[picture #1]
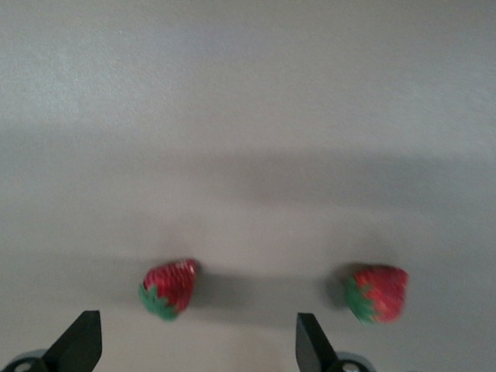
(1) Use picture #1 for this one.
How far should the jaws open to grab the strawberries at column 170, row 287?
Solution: 1.1 inches
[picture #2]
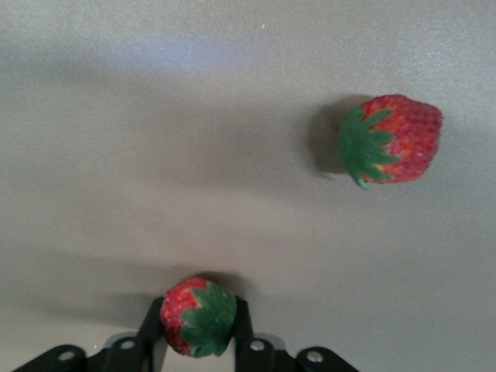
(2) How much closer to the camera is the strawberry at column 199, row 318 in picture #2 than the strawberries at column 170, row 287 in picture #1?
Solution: 2.2 inches
